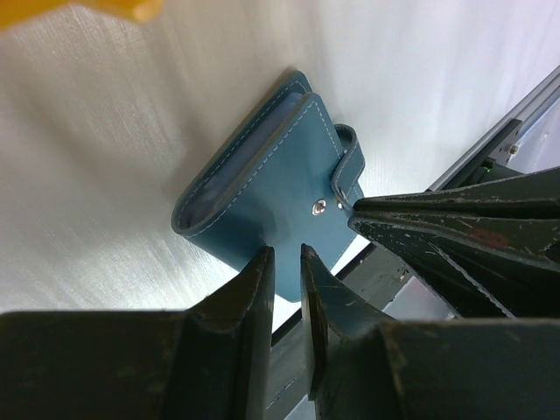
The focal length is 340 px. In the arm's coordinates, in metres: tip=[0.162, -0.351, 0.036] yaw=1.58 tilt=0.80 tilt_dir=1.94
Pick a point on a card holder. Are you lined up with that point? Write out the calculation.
Card holder: at (278, 188)
Spot straight below the gripper: (273, 245)
Error right in the picture ≈ 0.003 m
Error up in the picture ≈ 0.029 m
Picture right, in the arm's axes = (cos(yaw), sin(yaw)) = (cos(1.58), sin(1.58)) = (-0.009, 1.000)
Picture up, in the arm's axes = (-sin(yaw), cos(yaw)) = (-1.000, -0.009)
Move = error right × picture right + error up × picture up = 0.003 × (-0.009, 1.000) + 0.029 × (-1.000, -0.009) = (-0.029, 0.003) m
New position = tip + move = (0.162, -0.351) + (-0.029, 0.003) = (0.133, -0.348) m
Length of the move = √((-0.029)² + 0.003²) = 0.029 m
Lined up (within 0.02 m)? 0.029 ≥ 0.02, so no
